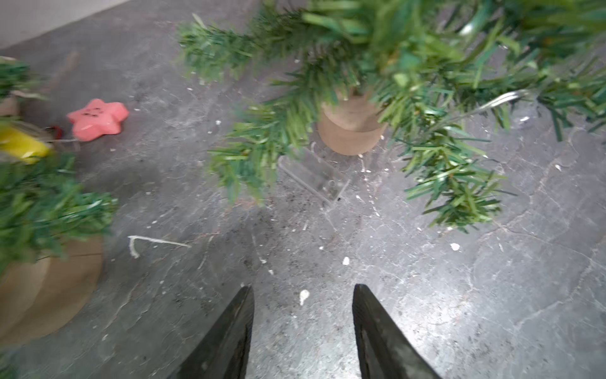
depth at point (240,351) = 0.076 metres
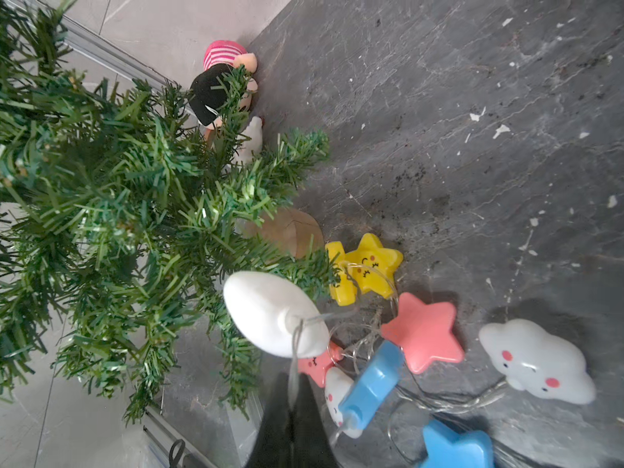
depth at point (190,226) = 0.153 metres
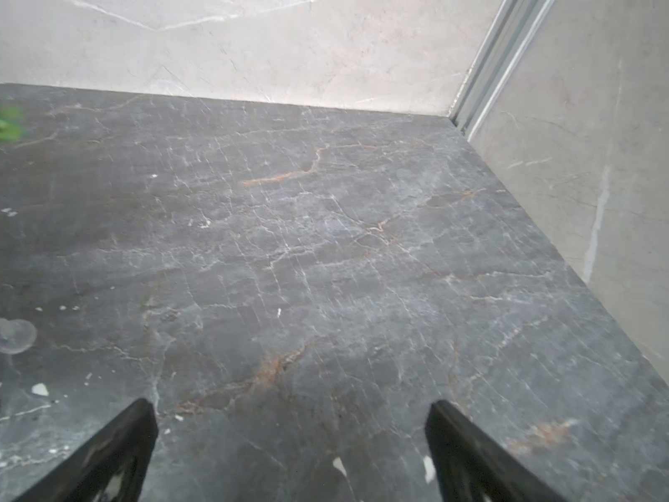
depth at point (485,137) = 0.458 metres
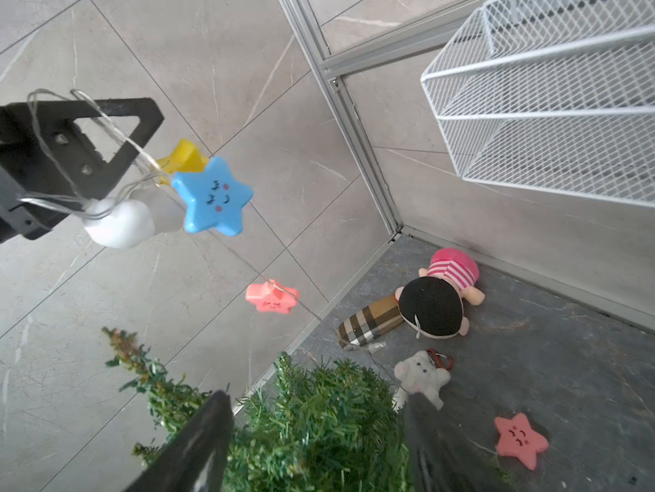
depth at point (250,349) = 0.692 metres
